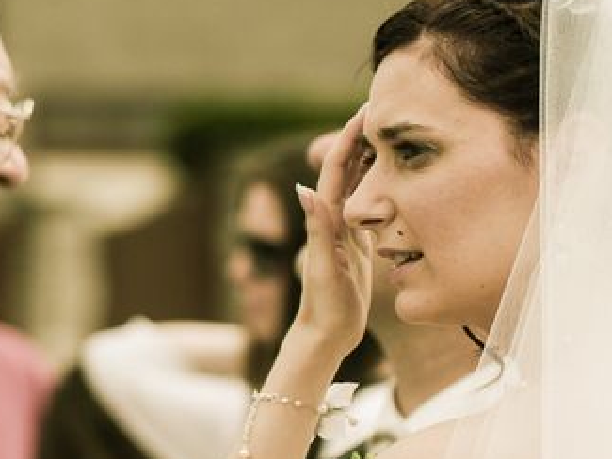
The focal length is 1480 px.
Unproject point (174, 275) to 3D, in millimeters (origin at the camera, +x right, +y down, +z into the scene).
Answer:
(-1545, 540, 17344)

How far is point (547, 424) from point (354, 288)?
0.51 metres

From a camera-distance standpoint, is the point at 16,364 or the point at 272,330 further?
the point at 16,364

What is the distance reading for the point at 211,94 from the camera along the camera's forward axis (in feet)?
105

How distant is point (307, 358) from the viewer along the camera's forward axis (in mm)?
2443

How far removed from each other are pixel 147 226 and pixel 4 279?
1.95 metres

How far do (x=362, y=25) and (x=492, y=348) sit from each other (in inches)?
1334

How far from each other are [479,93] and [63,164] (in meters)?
33.4

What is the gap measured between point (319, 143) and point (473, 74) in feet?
3.20

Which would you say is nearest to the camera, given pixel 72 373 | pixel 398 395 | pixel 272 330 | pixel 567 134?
pixel 567 134

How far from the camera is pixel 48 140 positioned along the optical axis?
3681cm

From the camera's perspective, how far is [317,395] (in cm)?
243

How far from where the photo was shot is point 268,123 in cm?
2563

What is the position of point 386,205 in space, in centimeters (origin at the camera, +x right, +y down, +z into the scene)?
(13, -4, 238)

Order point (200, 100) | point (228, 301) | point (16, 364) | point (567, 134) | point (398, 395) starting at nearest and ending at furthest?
point (567, 134) < point (398, 395) < point (16, 364) < point (228, 301) < point (200, 100)

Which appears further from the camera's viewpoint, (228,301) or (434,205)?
(228,301)

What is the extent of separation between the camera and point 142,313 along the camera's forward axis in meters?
15.8

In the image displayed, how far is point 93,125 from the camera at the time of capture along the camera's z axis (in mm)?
37303

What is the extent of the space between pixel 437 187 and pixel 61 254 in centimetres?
2164

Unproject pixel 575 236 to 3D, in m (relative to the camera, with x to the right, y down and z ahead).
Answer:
(0.40, 0.01, 2.20)

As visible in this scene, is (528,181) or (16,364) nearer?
(528,181)

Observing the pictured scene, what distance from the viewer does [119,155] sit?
121 ft

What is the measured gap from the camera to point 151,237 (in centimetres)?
1731
